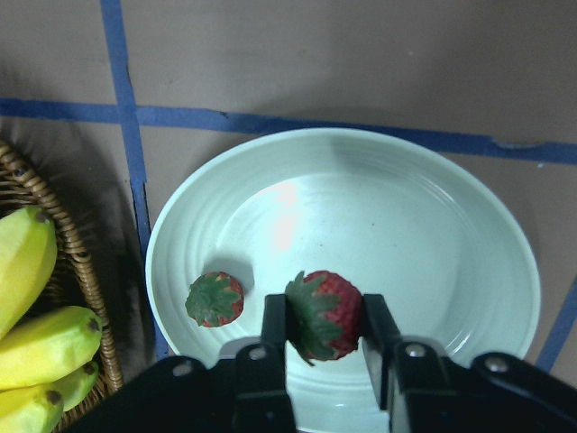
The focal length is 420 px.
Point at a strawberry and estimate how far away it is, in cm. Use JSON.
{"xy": [323, 313], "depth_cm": 13.9}
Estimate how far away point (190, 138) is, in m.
0.209
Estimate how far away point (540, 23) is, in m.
0.163
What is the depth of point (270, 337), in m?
0.122
